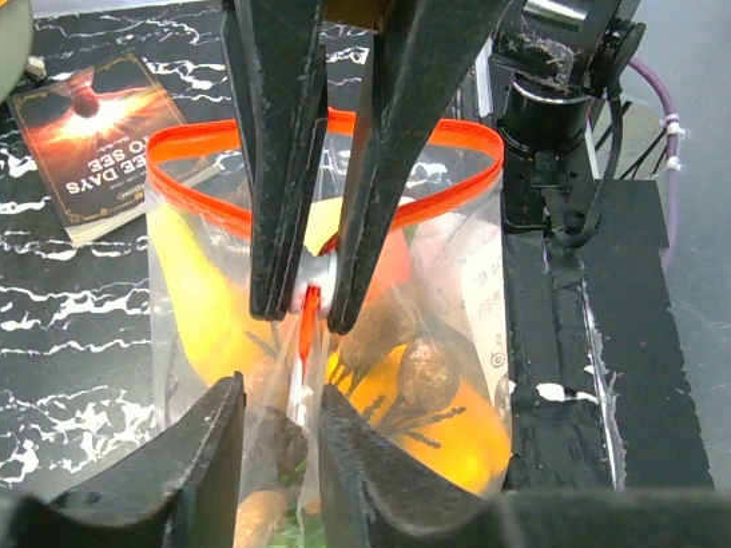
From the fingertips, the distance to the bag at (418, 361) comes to 7.2 centimeters.
